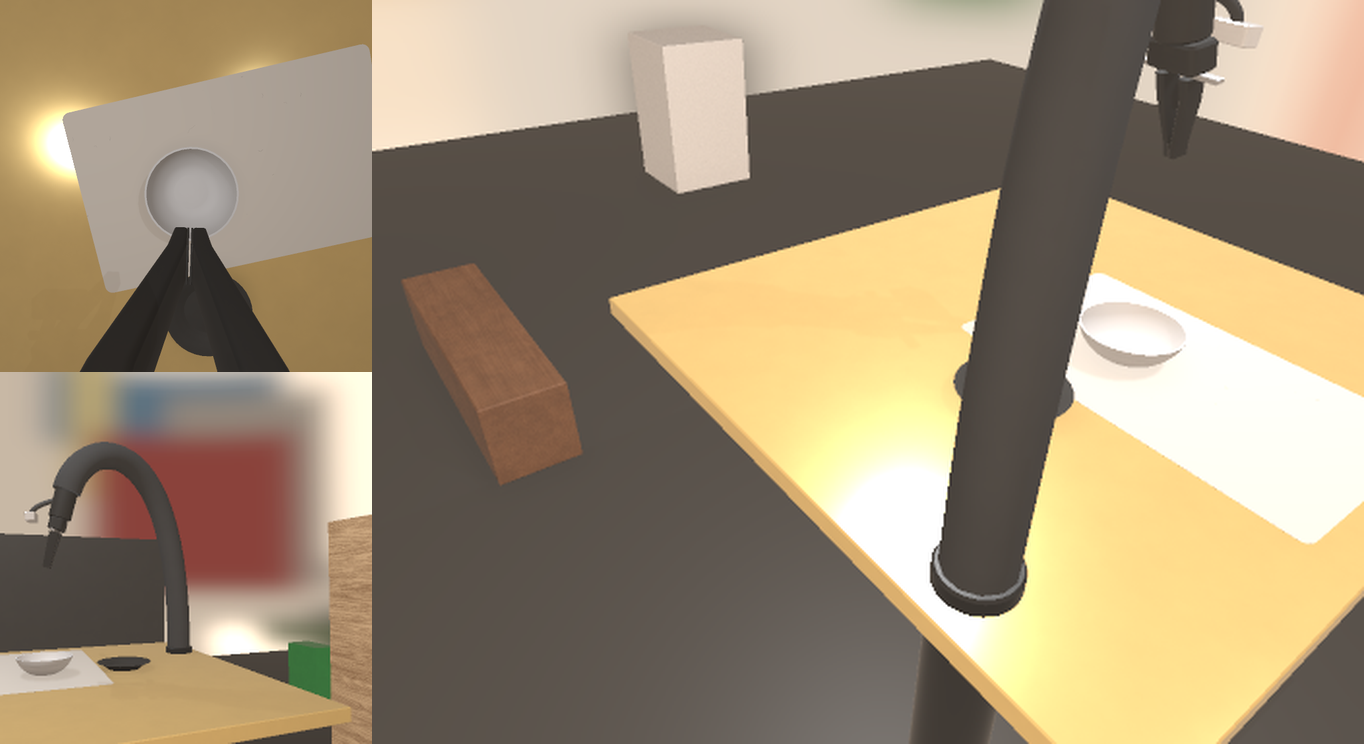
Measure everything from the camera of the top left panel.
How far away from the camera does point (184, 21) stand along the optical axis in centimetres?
38.0

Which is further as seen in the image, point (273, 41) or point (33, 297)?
point (33, 297)

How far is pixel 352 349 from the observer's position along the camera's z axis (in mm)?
419

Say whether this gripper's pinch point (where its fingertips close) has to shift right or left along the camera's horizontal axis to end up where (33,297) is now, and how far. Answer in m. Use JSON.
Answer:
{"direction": "left", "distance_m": 0.275}

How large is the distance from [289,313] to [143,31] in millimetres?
544

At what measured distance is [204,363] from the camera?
1.384ft

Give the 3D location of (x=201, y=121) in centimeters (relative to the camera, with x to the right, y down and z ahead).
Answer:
(2.6, -10.8, 39.1)

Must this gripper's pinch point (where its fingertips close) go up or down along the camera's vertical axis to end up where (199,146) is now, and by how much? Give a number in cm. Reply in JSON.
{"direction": "up", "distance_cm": 9.9}

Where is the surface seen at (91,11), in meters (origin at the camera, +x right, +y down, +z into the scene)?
(-0.153, -0.284, 0.380)

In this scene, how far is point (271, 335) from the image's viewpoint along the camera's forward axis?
0.417m

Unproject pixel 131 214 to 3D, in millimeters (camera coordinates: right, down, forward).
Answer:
(-94, 49, 403)

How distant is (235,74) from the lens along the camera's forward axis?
38.5 centimetres

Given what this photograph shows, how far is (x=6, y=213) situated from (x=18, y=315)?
0.185 meters

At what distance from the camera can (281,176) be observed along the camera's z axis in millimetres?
397

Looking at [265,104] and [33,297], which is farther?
[33,297]

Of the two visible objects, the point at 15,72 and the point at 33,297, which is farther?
the point at 33,297

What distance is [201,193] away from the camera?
1.298 feet

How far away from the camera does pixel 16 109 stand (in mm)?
392

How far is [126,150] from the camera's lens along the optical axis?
395mm

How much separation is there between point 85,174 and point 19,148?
0.396 ft

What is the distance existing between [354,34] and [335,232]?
0.329 m

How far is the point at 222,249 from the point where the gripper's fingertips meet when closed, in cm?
30.2

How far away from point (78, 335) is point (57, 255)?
15.0 centimetres

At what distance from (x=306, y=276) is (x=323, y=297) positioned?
0.050m

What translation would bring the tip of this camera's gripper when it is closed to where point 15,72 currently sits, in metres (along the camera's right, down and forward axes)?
(-0.286, -0.220, 0.266)
